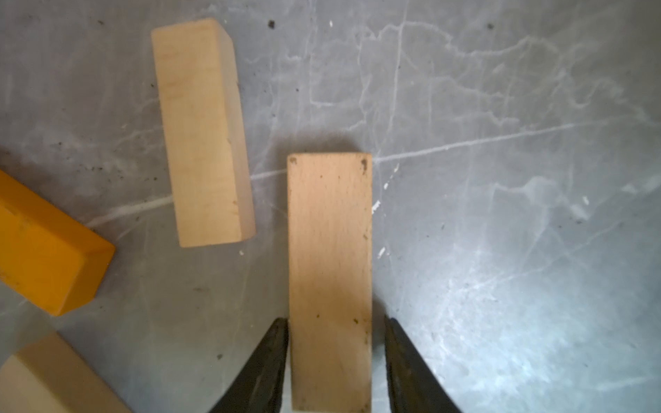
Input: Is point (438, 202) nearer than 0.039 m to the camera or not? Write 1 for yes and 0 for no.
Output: 0
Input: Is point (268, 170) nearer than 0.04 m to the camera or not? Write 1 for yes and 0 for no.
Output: 0
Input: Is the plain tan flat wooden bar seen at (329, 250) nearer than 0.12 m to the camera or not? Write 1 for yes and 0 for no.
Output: 1
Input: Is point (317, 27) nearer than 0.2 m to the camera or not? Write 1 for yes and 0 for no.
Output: 1
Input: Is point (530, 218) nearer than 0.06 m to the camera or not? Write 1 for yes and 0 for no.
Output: 0
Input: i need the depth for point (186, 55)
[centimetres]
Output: 8.2 cm, roughly.
